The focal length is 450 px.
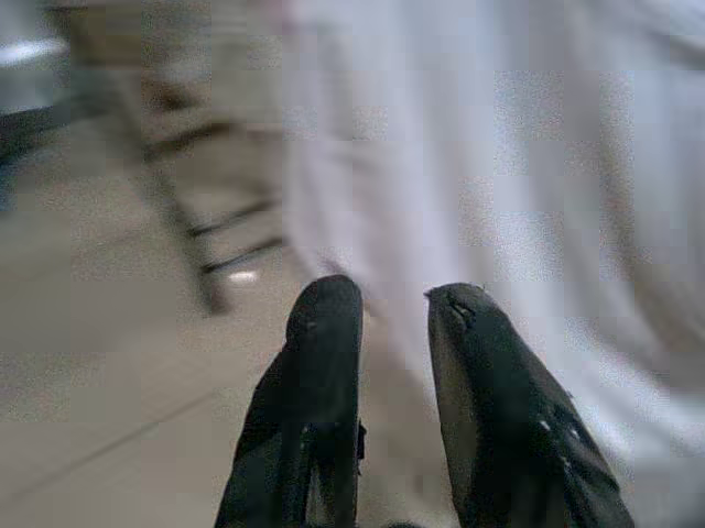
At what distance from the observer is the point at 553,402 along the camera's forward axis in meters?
0.063

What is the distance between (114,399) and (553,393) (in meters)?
0.973

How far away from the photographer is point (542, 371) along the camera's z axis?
0.068 meters

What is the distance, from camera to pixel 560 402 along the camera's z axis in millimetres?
63

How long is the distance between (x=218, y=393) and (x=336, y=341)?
2.795 feet

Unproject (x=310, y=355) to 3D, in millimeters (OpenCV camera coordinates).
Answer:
(-7, 14, 71)

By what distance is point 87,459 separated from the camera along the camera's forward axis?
0.830m

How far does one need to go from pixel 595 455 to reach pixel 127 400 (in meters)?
0.960

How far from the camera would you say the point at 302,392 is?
0.217 feet

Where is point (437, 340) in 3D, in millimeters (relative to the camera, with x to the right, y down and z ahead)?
(15, 14, 83)

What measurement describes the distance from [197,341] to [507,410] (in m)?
0.918

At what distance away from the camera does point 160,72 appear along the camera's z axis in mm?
837

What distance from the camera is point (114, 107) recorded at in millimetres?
875

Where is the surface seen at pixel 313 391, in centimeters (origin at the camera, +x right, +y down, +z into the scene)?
(-0.6, 1.9, 6.7)

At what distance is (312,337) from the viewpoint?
73 millimetres

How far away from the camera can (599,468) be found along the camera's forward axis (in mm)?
59
